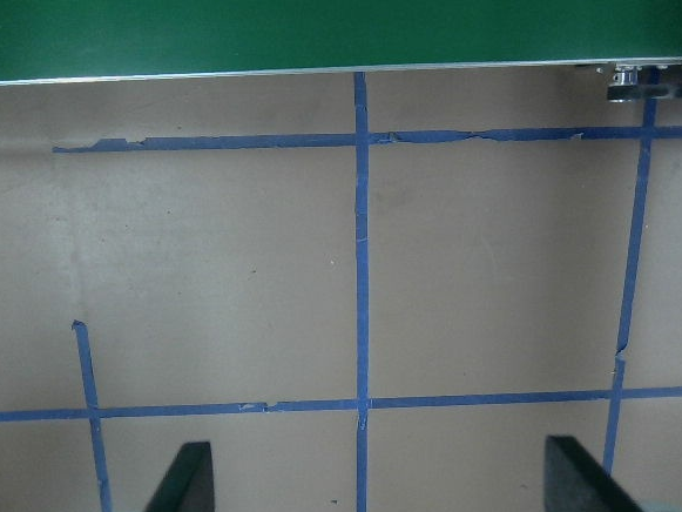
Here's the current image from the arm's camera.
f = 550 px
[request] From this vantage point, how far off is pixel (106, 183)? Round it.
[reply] It's roughly 45 cm from the lens.
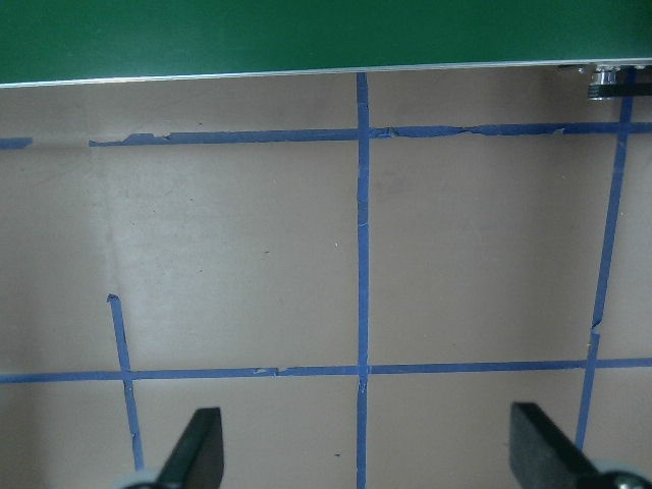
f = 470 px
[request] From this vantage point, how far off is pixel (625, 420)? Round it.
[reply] It's roughly 51 cm from the lens.
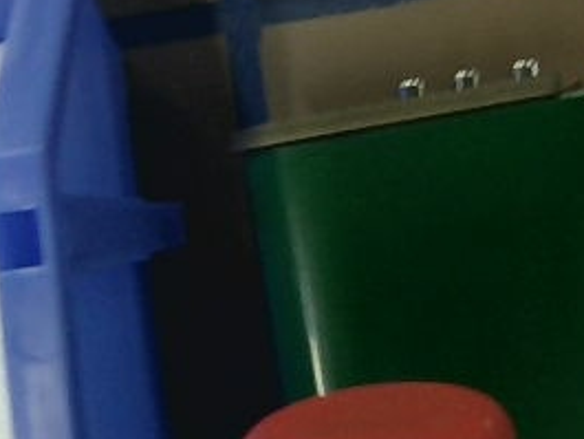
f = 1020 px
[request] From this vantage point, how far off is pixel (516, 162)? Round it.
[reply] It's roughly 23 cm from the lens.
